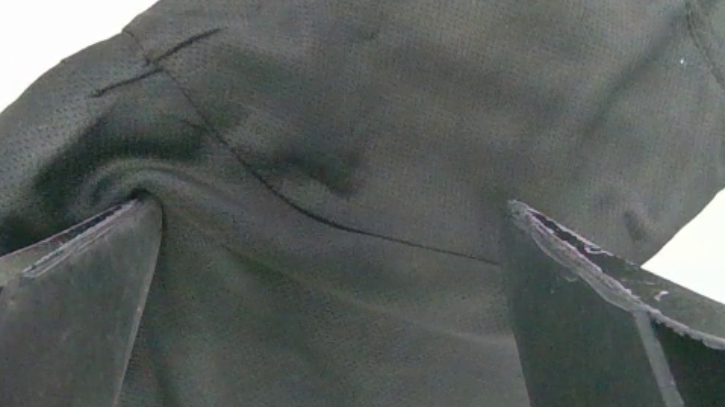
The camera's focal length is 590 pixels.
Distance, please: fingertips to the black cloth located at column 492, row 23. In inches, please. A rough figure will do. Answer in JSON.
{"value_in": 3}
